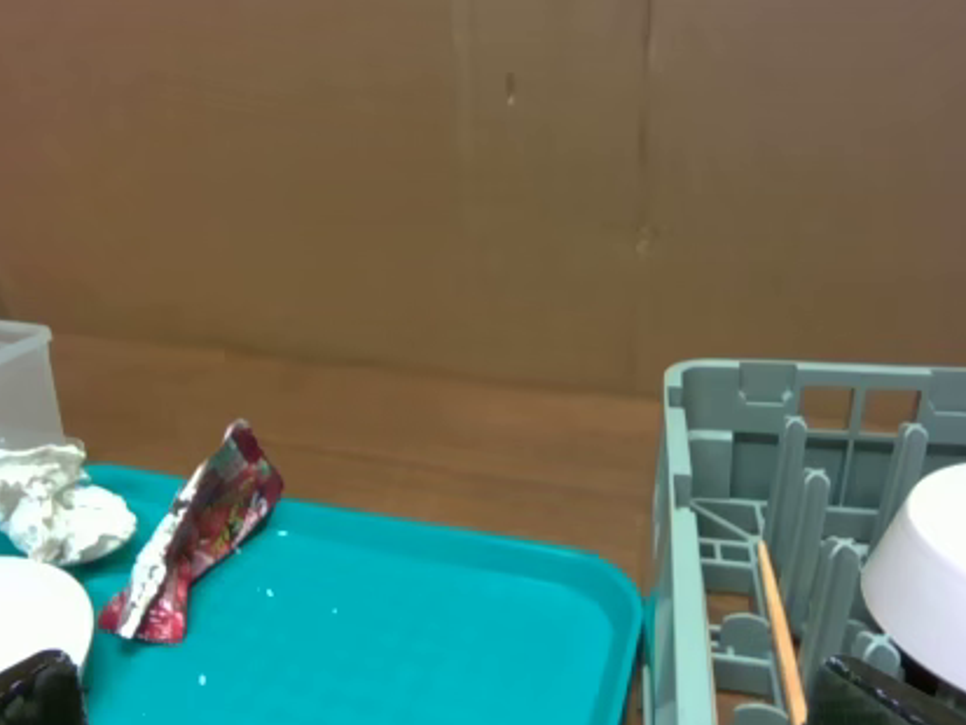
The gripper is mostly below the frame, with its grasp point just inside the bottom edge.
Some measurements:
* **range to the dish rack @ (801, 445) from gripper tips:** 34.9 cm
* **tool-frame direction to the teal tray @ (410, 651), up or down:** down
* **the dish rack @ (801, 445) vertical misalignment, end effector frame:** down 10.5 cm
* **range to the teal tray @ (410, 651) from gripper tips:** 28.4 cm
